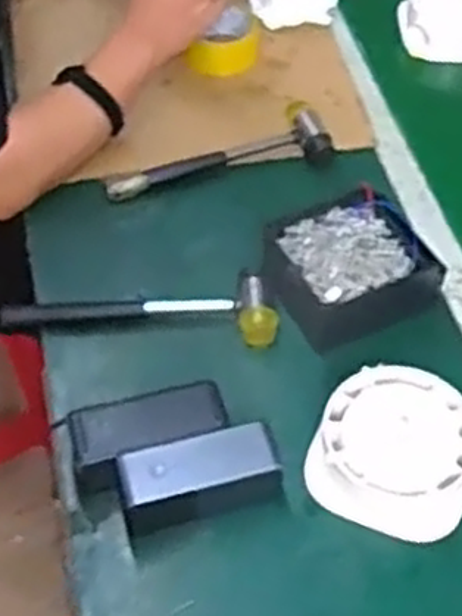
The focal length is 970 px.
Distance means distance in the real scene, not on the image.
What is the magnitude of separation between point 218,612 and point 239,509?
3.38 inches

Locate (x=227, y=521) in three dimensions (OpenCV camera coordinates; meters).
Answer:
(-0.003, 0.173, 0.794)

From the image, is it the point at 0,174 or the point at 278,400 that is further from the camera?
the point at 0,174

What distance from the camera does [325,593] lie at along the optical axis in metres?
0.762

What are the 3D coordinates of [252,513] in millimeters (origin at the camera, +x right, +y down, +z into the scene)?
(18, 169, 801)

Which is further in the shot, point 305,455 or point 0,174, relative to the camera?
point 0,174

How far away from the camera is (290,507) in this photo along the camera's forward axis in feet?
2.649

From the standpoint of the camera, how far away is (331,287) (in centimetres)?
88.8

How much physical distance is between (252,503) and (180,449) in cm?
7.7

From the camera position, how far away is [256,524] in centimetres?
79.7

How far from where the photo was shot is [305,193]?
3.447 ft

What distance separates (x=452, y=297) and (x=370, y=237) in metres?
0.108

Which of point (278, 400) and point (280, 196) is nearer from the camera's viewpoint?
point (278, 400)

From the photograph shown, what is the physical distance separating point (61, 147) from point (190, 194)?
14.5cm

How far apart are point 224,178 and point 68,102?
0.186 m

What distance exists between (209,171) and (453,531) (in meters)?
0.473

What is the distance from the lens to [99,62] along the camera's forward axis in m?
1.011

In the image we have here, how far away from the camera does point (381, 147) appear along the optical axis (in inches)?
42.61

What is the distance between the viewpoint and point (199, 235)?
1.013m

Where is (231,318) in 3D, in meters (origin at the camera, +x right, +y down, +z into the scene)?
(0.001, 0.010, 0.928)

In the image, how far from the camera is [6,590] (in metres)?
1.495
